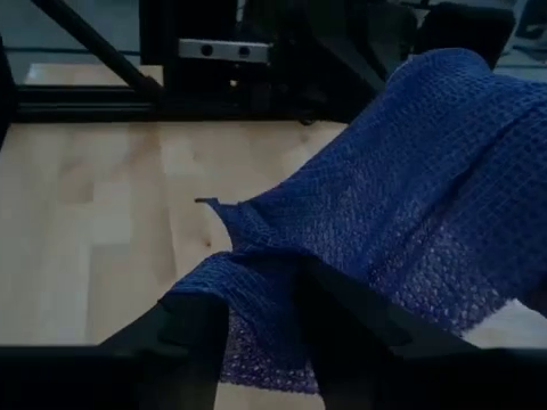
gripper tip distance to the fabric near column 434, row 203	5.5 centimeters
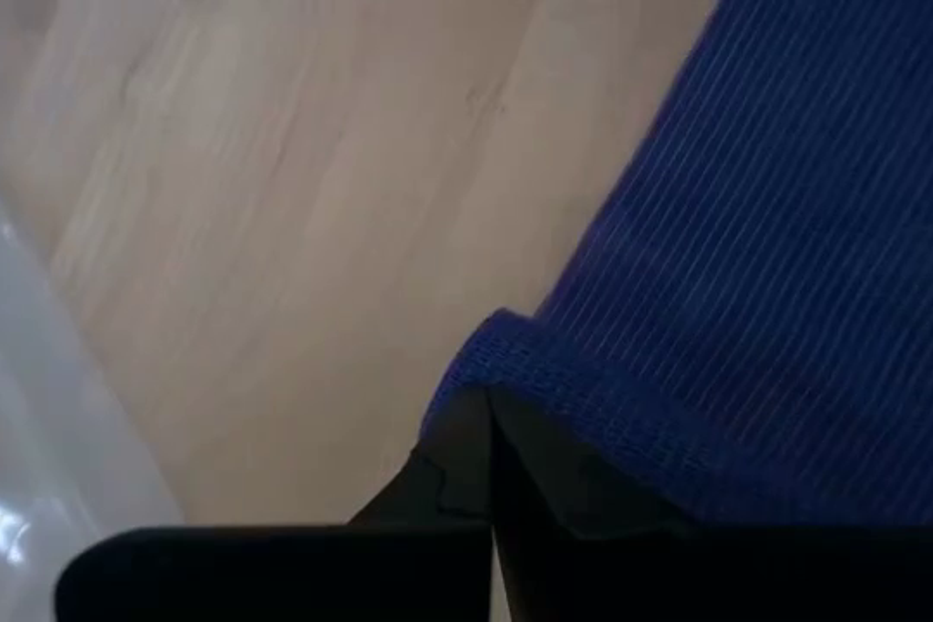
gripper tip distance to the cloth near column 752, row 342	5.8 centimeters
